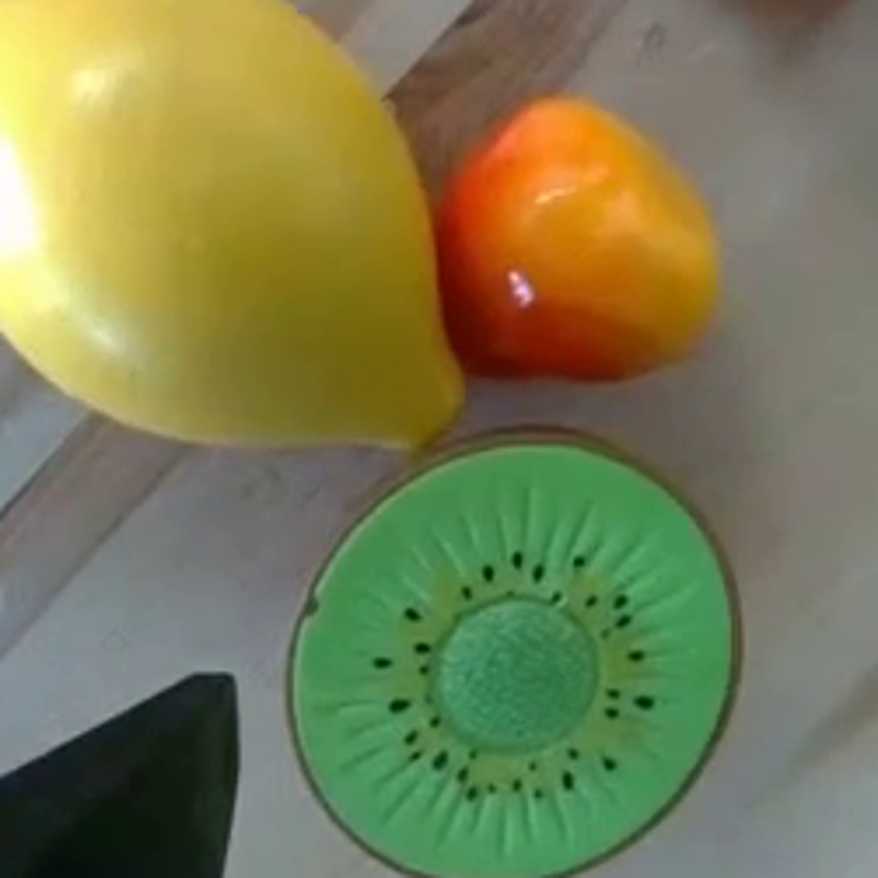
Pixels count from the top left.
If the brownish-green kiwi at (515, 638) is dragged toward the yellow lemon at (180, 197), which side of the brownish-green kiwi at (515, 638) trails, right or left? Right
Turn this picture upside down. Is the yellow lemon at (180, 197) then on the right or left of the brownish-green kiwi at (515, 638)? Right
